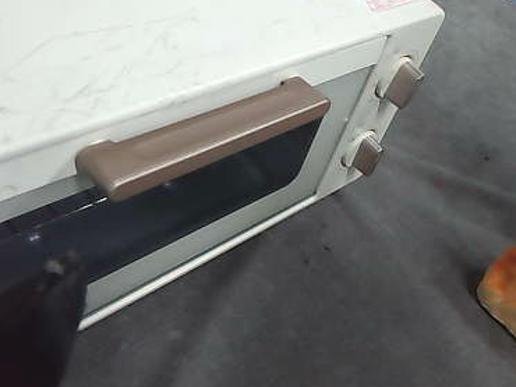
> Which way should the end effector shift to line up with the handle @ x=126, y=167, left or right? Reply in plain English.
To bring the tool in line with the handle @ x=126, y=167, nudge it left.
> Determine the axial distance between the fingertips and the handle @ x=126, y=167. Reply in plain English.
Looking down the gripper's axis, the fingertips are behind the handle @ x=126, y=167 by 141 millimeters.
